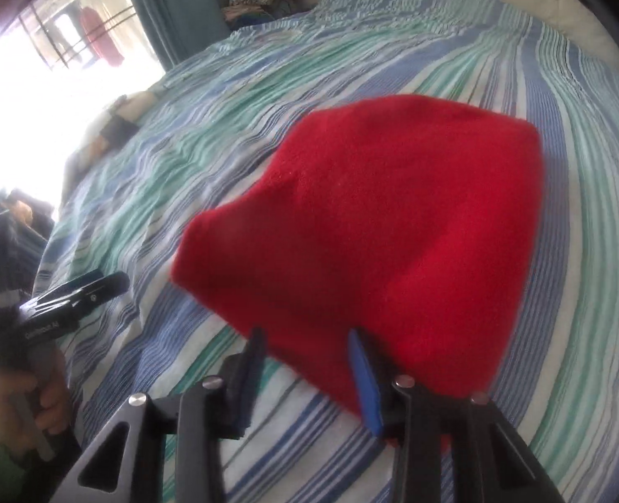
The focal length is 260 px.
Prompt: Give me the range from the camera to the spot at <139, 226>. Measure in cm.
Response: around 21.8 cm

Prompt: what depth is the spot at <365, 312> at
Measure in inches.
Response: around 4.5 in

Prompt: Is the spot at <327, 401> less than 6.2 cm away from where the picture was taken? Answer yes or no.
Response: no

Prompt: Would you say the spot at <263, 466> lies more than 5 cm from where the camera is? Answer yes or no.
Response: yes

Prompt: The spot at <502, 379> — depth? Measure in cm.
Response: around 8.4 cm

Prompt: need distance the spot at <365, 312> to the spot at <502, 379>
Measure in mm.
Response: around 79 mm

